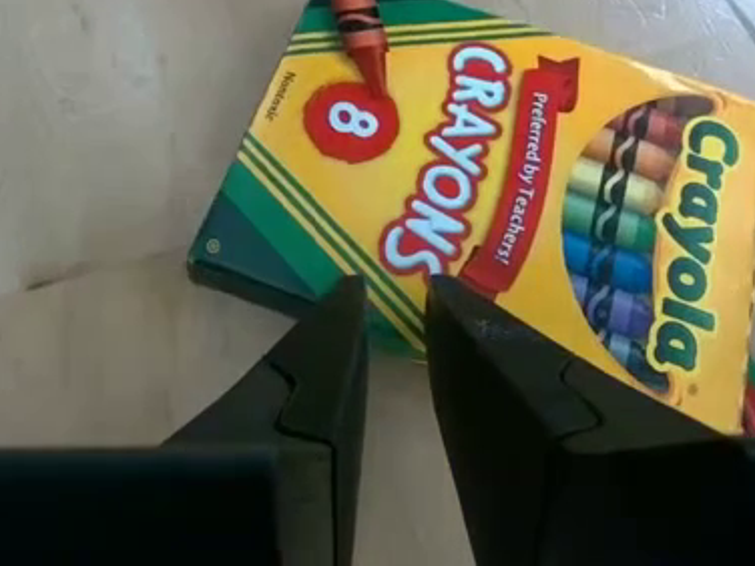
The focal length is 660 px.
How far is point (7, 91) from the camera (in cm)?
13.7
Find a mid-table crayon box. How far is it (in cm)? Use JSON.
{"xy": [474, 151], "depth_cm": 12.4}
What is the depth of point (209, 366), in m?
0.116
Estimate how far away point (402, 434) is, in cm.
11.3
